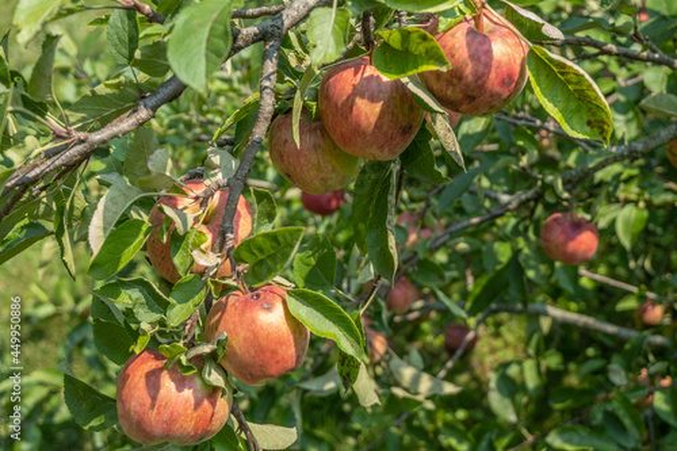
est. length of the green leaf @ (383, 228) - 80mm.
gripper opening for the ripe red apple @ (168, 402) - 74mm.
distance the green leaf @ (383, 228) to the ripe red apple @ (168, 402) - 186mm.
